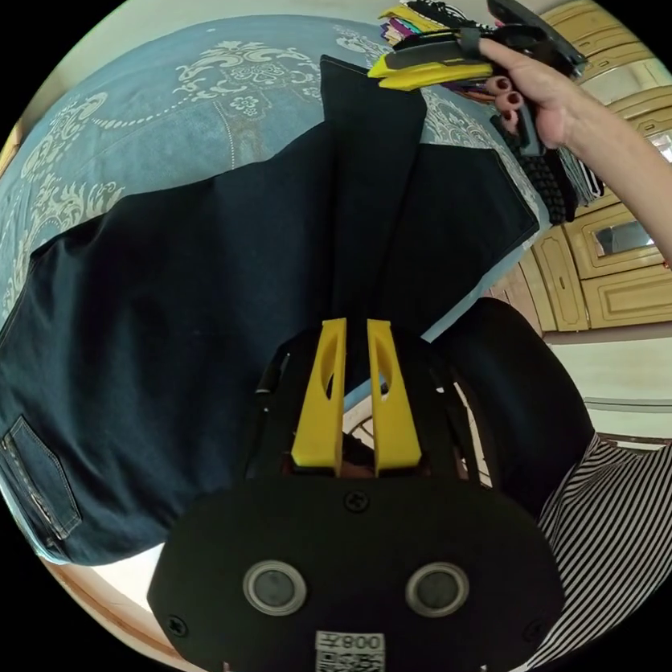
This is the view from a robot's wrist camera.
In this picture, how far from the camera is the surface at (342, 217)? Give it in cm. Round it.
28 centimetres
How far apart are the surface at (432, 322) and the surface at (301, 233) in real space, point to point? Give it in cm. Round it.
23 centimetres
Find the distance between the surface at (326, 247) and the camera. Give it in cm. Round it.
26 centimetres
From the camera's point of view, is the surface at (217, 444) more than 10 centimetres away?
yes
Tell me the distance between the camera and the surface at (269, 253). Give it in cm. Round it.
25 centimetres
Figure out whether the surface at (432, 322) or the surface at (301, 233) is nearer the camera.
the surface at (301, 233)
